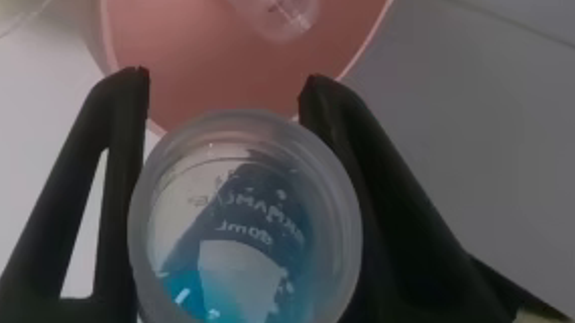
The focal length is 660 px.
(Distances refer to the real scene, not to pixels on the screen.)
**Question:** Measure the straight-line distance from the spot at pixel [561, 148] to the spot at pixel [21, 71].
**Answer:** The distance is about 37 centimeters.

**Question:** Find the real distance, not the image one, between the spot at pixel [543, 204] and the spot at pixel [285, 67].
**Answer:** ~33 centimeters

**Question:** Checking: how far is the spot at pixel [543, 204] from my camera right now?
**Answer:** Roughly 55 centimeters from the viewpoint.

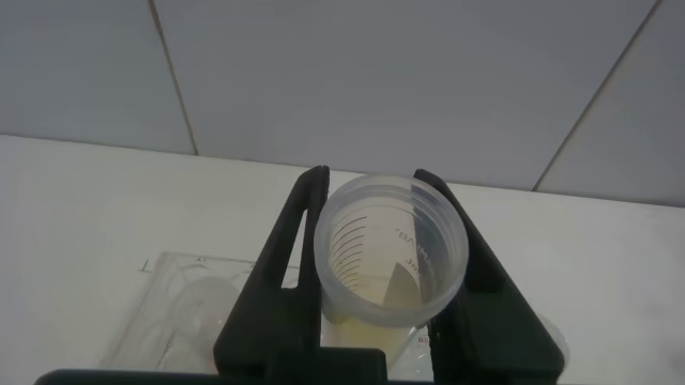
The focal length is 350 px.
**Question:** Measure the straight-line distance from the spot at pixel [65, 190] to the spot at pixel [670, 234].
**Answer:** The distance is about 65 centimeters.

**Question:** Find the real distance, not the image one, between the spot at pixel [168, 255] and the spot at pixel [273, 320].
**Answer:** ~29 centimeters

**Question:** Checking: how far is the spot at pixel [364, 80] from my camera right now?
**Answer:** Roughly 33 centimeters from the viewpoint.

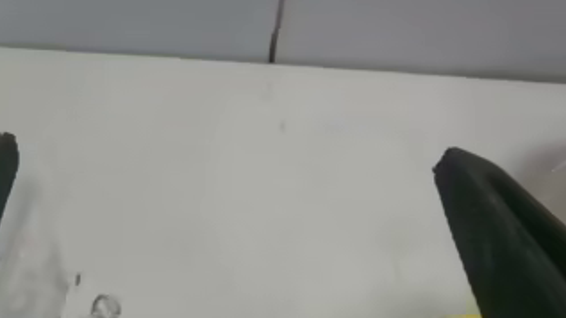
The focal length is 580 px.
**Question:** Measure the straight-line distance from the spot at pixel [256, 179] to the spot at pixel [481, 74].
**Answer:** The distance is about 18 centimeters.

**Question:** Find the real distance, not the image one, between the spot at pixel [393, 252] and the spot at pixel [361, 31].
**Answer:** ~15 centimeters

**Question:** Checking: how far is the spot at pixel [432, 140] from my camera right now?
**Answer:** Roughly 36 centimeters from the viewpoint.

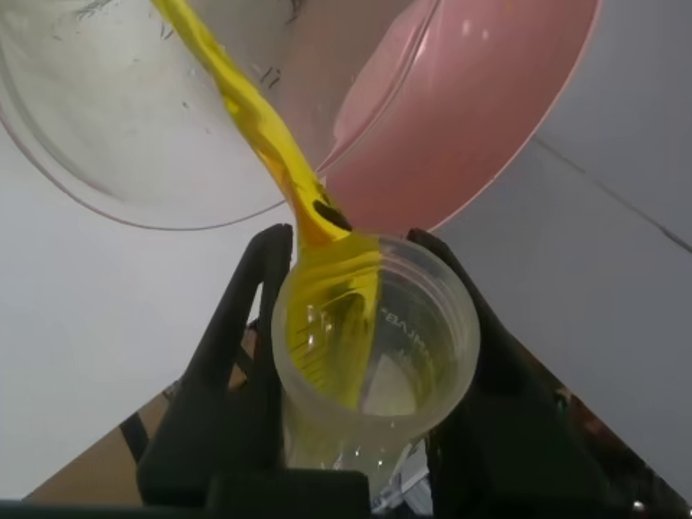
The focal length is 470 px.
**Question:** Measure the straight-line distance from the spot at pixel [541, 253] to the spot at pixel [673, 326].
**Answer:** The distance is about 13 centimeters.

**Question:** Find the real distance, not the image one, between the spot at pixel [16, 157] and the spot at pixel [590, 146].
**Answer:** ~36 centimeters

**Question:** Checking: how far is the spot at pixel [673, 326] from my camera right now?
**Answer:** Roughly 41 centimeters from the viewpoint.

